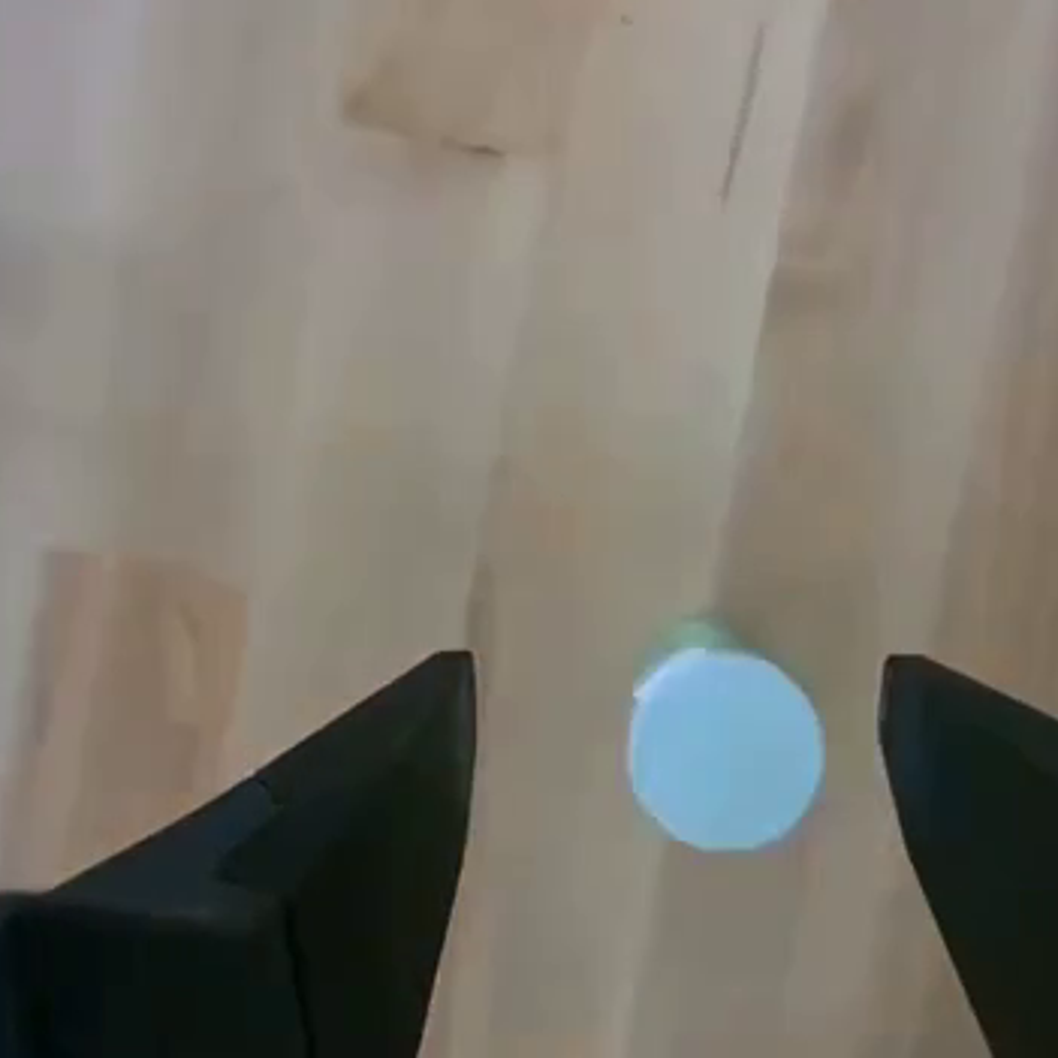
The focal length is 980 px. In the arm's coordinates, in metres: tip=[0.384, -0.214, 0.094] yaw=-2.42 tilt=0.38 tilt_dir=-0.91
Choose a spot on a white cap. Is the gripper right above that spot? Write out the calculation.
White cap: at (721, 749)
Spot straight below the gripper: (664, 669)
Offset right in the picture ≈ 0.008 m
Offset up in the picture ≈ -0.010 m
Picture right, in the arm's axes = (cos(yaw), sin(yaw)) = (cos(-2.42), sin(-2.42)) = (-0.751, -0.661)
Picture up, in the arm's axes = (-sin(yaw), cos(yaw)) = (0.661, -0.751)
Move = offset right · picture right + offset up · picture up = 0.008 · (-0.751, -0.661) + (-0.010) · (0.661, -0.751) = (-0.013, 0.002) m
Target = tip + move = (0.384, -0.214) + (-0.013, 0.002) = (0.371, -0.212) m
Distance to move = √((-0.013)² + 0.002²) = 0.013 m
Lined up (within 0.02 m)? 0.013 < 0.02, so yes
